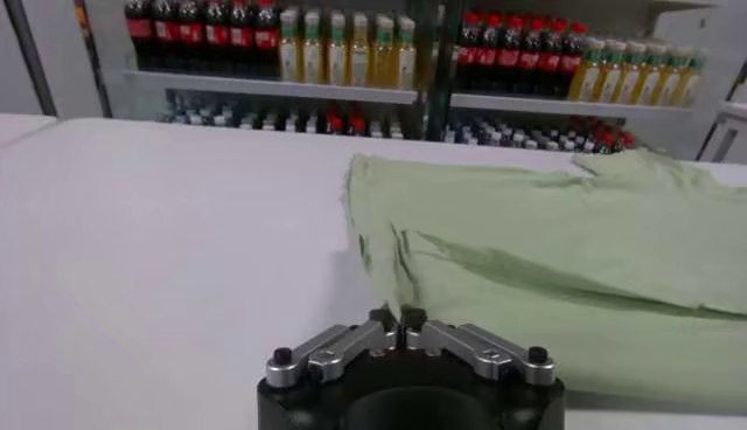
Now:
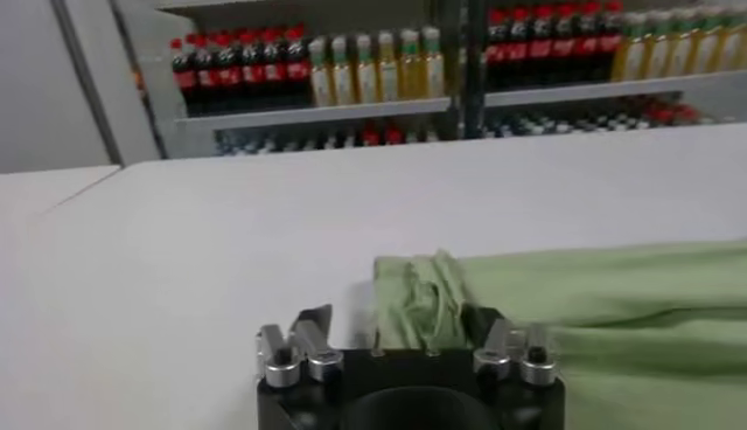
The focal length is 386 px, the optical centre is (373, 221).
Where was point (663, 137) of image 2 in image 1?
[609, 163]
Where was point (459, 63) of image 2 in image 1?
[430, 59]
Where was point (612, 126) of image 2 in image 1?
[563, 142]
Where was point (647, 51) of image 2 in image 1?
[601, 77]
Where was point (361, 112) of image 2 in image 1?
[327, 93]
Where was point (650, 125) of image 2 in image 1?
[596, 146]
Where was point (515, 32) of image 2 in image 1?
[487, 37]
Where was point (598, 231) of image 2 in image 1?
[545, 249]
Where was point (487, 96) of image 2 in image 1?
[453, 96]
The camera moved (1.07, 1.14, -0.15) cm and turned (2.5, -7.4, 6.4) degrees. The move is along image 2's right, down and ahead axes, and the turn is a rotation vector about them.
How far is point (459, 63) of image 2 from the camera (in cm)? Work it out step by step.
In image 1: (430, 59)
Lens distortion: small
Corrected for the turn = (430, 59) rotated by (-2.5, 7.4, -6.4) degrees = (463, 67)
Parallax in x = 463 − 459 = 4 px, too small to triangulate
Depth ≈ 110.0 cm
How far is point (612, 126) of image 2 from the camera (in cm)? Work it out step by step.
In image 1: (563, 142)
Lens distortion: small
Corrected for the turn = (563, 142) rotated by (-2.5, 7.4, -6.4) degrees = (617, 129)
Parallax in x = 617 − 612 = 5 px, too small to triangulate
Depth ≈ 129.6 cm
